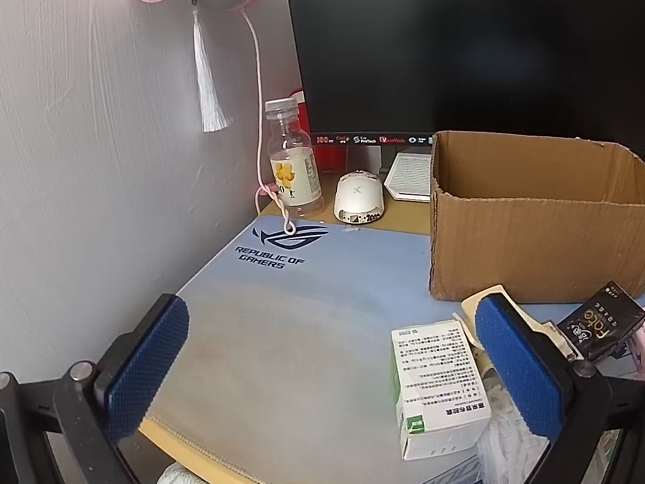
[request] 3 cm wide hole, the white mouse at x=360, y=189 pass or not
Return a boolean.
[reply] False
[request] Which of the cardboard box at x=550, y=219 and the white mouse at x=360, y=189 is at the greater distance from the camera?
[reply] The white mouse
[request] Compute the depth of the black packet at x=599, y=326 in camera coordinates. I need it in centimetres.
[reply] 18 cm
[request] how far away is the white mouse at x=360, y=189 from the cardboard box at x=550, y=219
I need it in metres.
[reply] 0.25 m
